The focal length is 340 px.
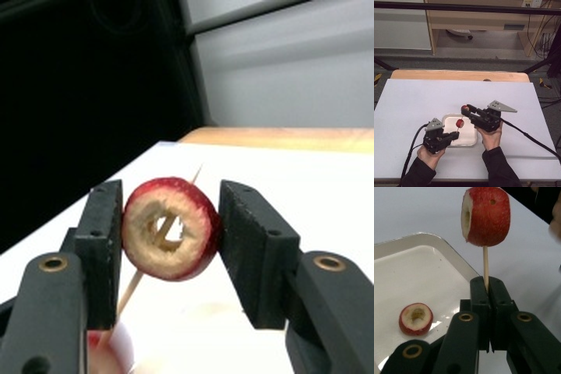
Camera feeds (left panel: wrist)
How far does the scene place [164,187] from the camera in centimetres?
9.3

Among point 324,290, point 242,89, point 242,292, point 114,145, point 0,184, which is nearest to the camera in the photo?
point 324,290

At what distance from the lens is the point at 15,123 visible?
1.167 metres

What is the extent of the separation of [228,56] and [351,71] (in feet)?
1.736

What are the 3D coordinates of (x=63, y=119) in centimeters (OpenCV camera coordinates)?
(-49.2, -27.0, 129.3)

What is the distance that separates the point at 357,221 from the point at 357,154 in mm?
116

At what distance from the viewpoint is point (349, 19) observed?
130.8 centimetres

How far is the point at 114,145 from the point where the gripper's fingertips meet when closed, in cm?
141.2

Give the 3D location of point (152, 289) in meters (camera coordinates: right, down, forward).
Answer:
(-0.033, 0.096, 0.315)

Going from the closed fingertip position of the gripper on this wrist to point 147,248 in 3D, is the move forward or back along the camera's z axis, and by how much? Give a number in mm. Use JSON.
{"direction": "back", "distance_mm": 24}

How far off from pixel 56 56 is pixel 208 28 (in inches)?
25.65

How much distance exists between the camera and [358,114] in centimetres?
147.2

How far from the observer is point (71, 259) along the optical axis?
6.9 cm

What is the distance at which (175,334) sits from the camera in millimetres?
253

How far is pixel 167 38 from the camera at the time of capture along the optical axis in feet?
4.728

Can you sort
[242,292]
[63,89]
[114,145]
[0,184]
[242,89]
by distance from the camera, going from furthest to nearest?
[242,89] → [114,145] → [63,89] → [0,184] → [242,292]

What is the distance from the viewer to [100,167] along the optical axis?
1.441 meters

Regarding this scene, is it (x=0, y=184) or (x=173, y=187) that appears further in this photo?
(x=0, y=184)

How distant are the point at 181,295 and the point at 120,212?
0.723 feet

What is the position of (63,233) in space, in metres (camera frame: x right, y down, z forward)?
(-0.174, 0.065, 0.458)

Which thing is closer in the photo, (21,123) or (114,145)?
(21,123)

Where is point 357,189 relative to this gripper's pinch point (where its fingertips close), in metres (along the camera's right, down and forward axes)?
(0.167, -0.004, 0.234)

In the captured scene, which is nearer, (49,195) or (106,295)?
(106,295)

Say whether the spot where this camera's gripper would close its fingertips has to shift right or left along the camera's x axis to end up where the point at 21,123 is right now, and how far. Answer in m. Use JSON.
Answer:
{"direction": "left", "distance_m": 0.608}

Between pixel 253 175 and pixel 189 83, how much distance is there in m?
1.224

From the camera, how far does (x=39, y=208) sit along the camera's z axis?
1278 mm

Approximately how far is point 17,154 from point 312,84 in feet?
4.047
